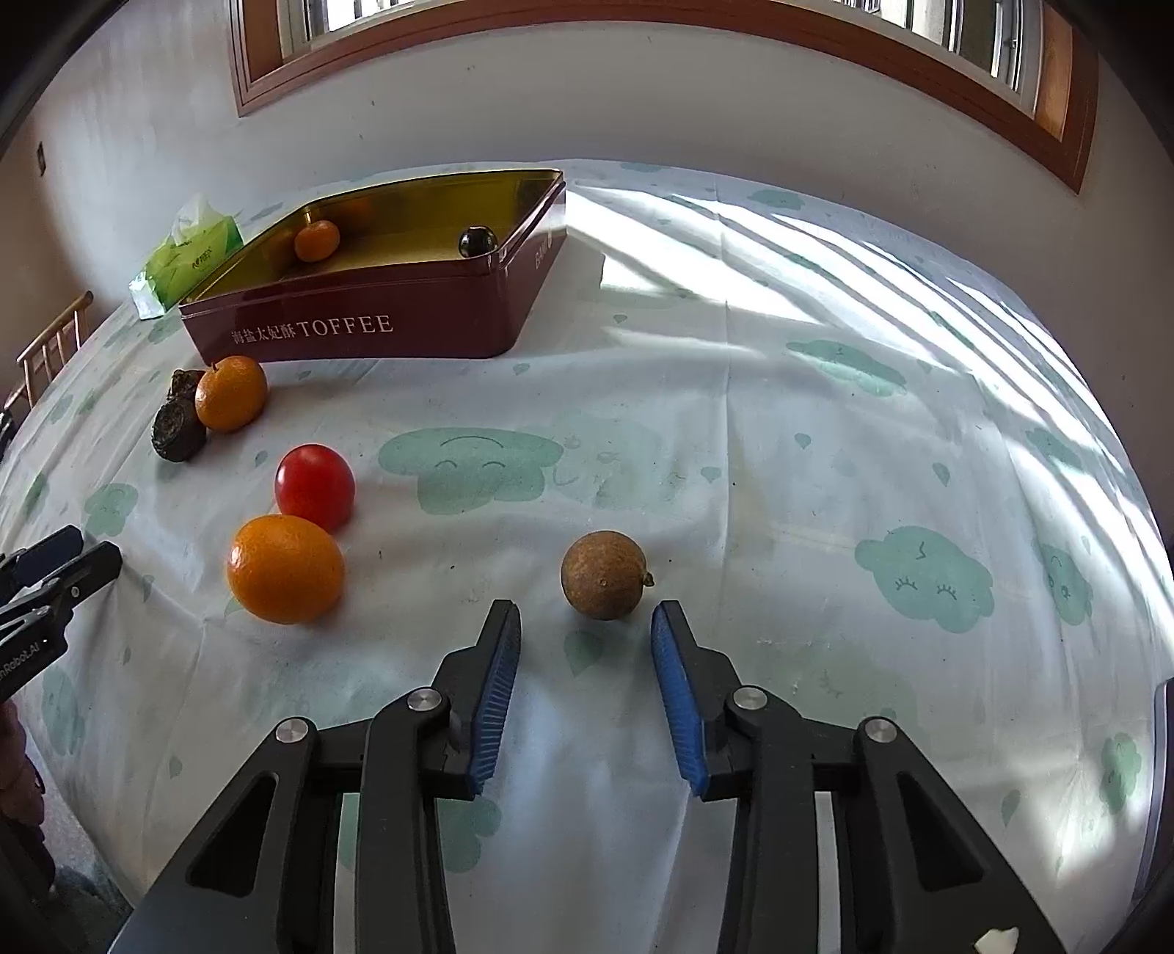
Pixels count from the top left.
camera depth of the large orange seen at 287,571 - 11 cm
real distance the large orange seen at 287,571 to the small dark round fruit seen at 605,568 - 9 cm
